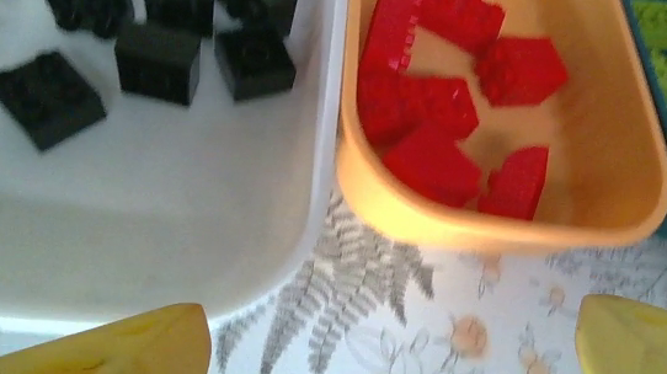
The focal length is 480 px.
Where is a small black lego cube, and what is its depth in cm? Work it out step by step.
Pixel: (49, 99)
Edges: (18, 122), (78, 73)
Span in the image = sqrt((78 - 18)^2 + (122 - 73)^2) = 77 px
True span: about 3.0 cm
Distance from the camera = focal length * true span / span in the image = 480 * 3.0 / 77 = 18.7 cm
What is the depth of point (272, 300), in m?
0.210
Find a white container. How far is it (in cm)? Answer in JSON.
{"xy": [170, 203], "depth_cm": 21.4}
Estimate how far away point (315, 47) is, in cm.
26.1
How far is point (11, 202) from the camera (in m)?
0.195
